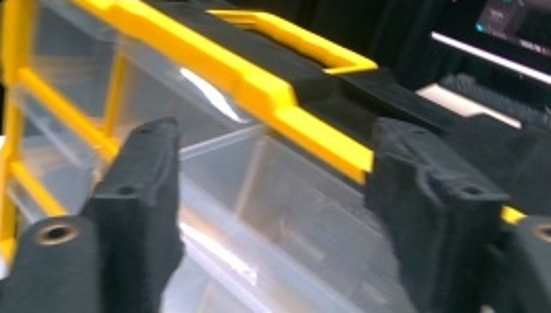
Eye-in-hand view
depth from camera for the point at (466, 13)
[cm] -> 148.9 cm
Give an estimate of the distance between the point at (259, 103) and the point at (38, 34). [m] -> 0.230 m
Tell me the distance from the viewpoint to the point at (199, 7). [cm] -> 30.5 cm
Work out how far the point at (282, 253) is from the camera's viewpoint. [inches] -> 9.1 in
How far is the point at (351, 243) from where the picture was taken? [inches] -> 8.3 in
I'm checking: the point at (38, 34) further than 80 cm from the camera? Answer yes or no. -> no
